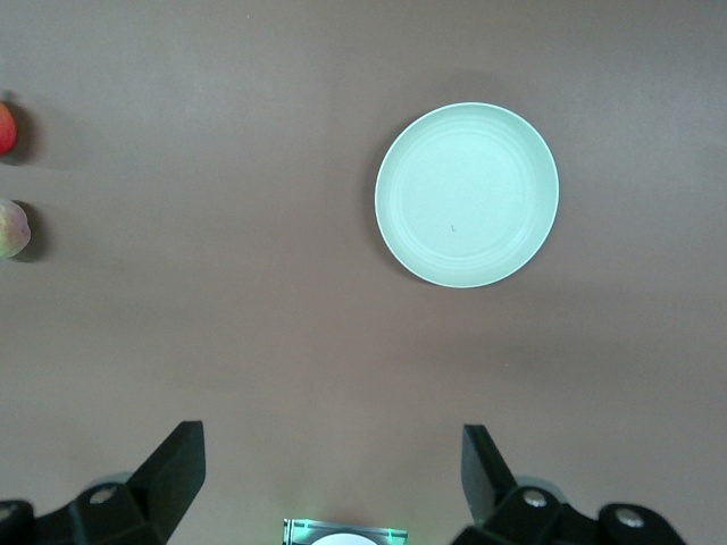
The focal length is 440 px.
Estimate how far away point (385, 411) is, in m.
0.633
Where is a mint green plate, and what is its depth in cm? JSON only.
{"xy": [468, 181], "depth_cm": 55.2}
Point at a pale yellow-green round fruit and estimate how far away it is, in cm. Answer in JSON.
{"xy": [14, 220], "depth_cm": 54.3}
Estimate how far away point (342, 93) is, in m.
0.535
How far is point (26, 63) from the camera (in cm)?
53.3
